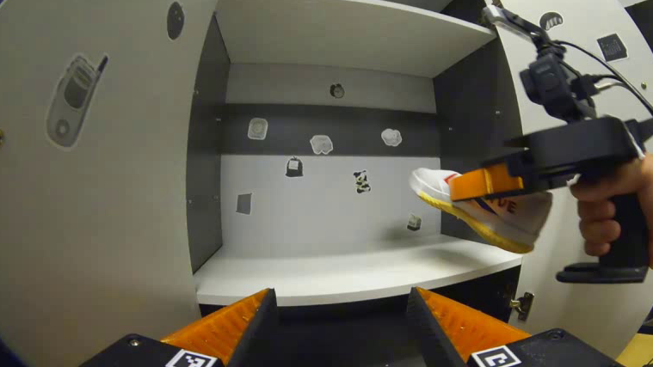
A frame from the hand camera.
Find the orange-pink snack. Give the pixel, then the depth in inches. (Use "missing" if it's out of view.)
missing
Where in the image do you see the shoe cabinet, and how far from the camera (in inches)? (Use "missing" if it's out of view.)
[348, 34], 17in
